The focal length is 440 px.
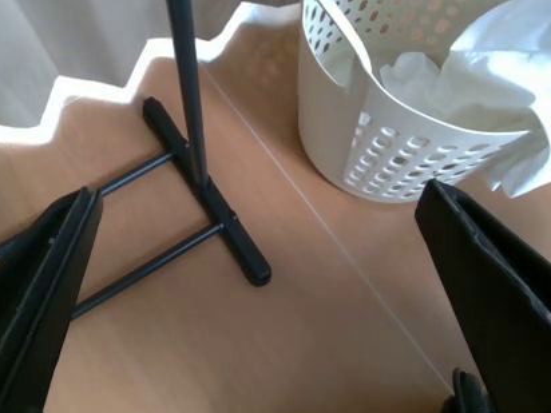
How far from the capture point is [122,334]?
697mm

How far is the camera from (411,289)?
30.59 inches

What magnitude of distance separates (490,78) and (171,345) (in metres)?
0.58

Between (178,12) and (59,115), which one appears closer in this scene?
(178,12)

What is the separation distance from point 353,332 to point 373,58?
528 mm

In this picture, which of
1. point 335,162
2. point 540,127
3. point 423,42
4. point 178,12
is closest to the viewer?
point 178,12

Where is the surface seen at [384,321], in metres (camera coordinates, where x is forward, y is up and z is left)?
(0.751, -0.191, -0.178)

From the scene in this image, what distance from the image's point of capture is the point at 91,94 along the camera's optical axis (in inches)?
32.87

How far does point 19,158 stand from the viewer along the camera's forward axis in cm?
78.4

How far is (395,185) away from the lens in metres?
0.71

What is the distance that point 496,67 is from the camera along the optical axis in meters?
0.56

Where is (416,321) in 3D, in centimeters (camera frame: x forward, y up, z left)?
(75.7, -19.1, -23.1)

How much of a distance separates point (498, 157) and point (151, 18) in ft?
2.05

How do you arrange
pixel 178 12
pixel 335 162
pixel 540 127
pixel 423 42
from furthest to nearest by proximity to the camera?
pixel 423 42 > pixel 335 162 > pixel 540 127 > pixel 178 12

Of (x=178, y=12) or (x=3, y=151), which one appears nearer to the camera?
(x=178, y=12)

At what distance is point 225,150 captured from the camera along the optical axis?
0.83m

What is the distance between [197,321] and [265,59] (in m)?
0.54

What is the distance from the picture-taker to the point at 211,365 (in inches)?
27.40

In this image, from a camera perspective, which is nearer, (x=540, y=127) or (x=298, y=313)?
(x=540, y=127)

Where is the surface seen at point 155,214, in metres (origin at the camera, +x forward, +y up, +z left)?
(0.774, -0.013, 0.216)

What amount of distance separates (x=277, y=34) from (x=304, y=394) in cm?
70.5

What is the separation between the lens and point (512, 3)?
61.5 cm

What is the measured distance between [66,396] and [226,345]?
0.27 metres
